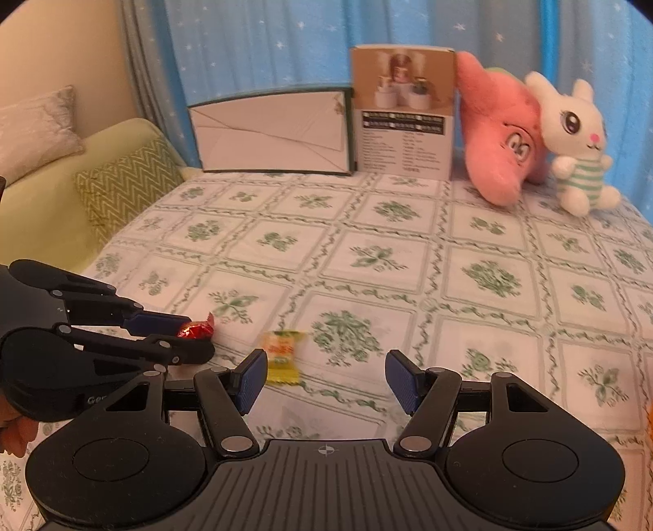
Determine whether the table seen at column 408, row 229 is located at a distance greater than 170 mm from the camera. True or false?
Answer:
true
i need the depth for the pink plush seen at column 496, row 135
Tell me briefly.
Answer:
Around 309 mm.
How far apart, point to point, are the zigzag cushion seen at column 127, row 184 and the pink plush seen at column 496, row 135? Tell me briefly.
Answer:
About 1103 mm, straight-line.
